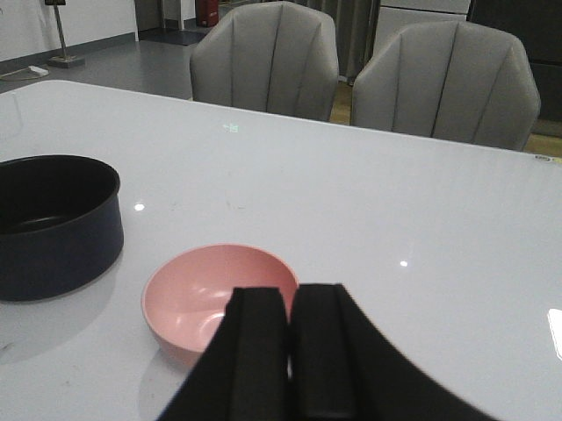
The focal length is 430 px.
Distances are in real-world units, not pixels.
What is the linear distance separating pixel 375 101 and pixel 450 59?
24.6 cm

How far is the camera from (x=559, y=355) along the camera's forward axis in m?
0.405

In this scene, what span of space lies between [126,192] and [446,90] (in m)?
0.998

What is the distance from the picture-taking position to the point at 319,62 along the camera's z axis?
1305mm

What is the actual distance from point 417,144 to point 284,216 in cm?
38.0

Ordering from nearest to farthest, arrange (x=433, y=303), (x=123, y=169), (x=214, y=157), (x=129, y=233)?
(x=433, y=303) → (x=129, y=233) → (x=123, y=169) → (x=214, y=157)

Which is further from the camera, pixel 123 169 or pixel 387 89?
pixel 387 89

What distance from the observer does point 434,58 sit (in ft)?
4.101

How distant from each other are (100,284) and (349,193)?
370 millimetres

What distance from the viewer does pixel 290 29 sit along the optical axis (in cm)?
138.7

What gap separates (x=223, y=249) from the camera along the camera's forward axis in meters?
0.426

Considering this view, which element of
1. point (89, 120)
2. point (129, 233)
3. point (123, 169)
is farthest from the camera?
point (89, 120)

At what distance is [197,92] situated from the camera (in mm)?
1425

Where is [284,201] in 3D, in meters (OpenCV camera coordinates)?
(0.010, 0.001, 0.625)

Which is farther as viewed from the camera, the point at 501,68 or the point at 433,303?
the point at 501,68

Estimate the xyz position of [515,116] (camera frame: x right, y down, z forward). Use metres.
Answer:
(0.611, -0.218, 1.126)

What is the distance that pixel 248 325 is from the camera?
95 mm

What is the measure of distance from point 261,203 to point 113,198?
22.2cm

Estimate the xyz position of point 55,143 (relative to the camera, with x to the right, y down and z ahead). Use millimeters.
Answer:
(-387, -99, 758)

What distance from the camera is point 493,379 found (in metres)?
0.378

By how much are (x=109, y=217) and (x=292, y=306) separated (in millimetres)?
386

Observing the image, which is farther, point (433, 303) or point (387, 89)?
point (387, 89)

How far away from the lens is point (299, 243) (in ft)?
1.763
